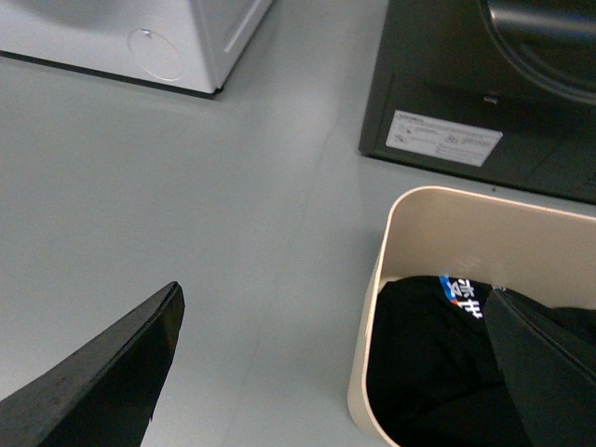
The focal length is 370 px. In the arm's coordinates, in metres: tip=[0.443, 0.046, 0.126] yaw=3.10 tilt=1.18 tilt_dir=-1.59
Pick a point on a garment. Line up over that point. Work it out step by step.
Garment: at (419, 364)
Where the gripper would land: below the image
Gap right in the image ≈ 0.129 m
Gap up in the image ≈ 0.101 m
Image right, in the arm's axes = (cos(yaw), sin(yaw)) = (cos(3.10), sin(3.10)) = (-0.999, 0.042)
Image up, in the arm's axes = (-sin(yaw), cos(yaw)) = (-0.042, -0.999)
Move = gap right * image right + gap up * image up = 0.129 * (-0.999, 0.042) + 0.101 * (-0.042, -0.999) = (-0.133, -0.095) m
Target = tip + move = (0.443, 0.046) + (-0.133, -0.095) = (0.310, -0.049) m
Length of the move = sqrt((-0.133)^2 + (-0.095)^2) = 0.163 m
Already lined up (within 0.02 m)? 0.163 >= 0.02, so no
